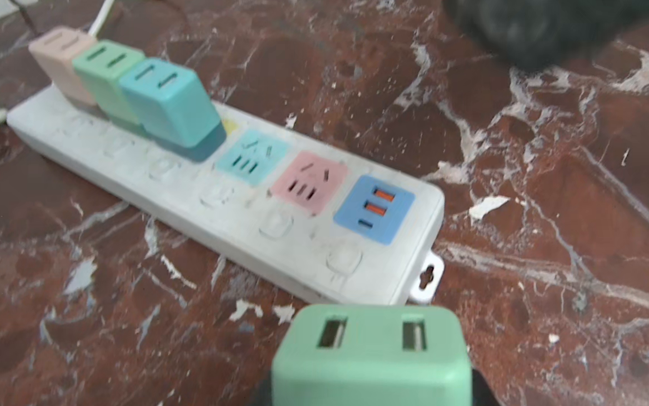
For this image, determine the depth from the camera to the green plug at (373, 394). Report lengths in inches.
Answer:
2.9in
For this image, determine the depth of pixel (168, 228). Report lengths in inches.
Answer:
10.1in
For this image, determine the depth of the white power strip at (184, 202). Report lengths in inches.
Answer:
8.8in
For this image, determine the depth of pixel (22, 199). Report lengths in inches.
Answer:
11.4in
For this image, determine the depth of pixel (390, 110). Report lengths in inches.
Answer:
11.3in
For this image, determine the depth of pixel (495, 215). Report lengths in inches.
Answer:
8.6in
